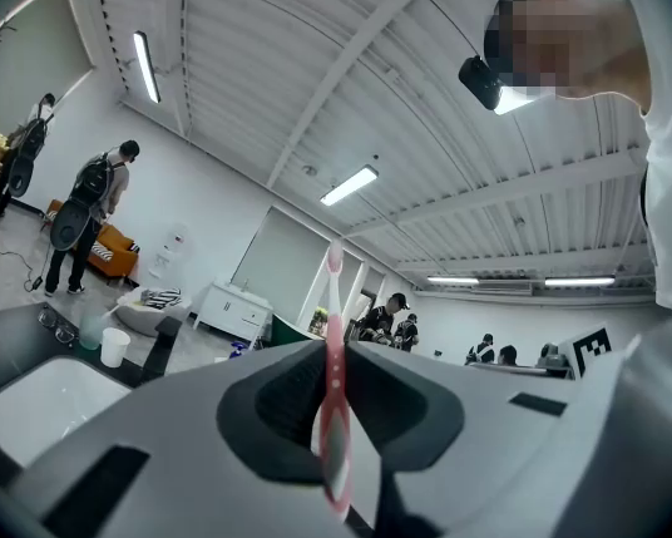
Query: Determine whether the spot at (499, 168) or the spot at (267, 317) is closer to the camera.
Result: the spot at (499, 168)
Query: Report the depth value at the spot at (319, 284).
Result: 13 ft
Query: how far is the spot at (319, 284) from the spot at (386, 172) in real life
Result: 9 ft
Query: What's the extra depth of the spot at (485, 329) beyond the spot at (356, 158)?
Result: 5 ft
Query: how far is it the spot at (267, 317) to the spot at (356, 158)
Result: 9 ft
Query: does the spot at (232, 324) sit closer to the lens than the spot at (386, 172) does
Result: no
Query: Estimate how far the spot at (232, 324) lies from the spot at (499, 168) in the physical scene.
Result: 13 ft
